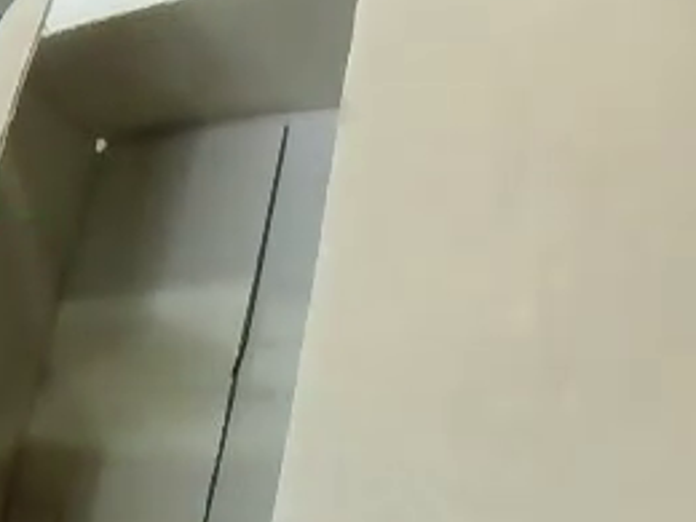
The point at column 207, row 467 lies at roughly 42 centimetres from the camera.
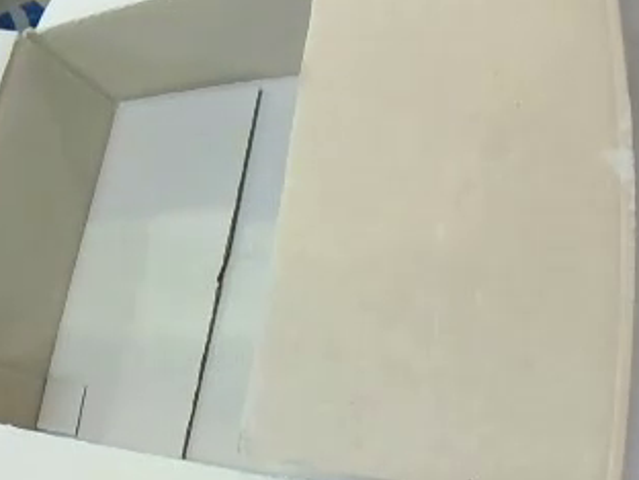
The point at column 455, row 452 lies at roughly 22 centimetres from the camera.
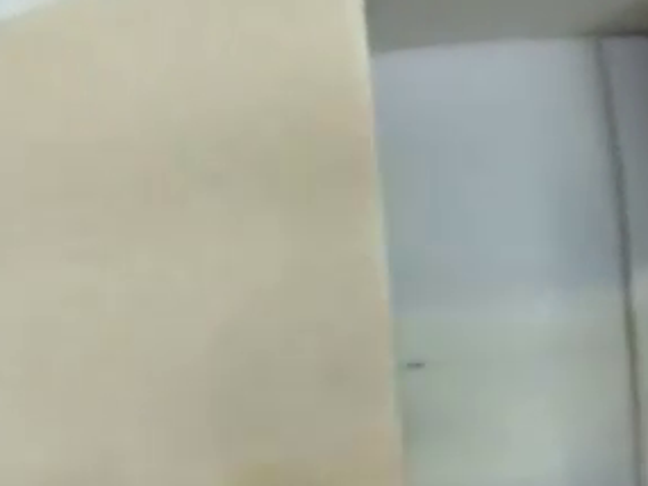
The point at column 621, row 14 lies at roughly 29 centimetres from the camera.
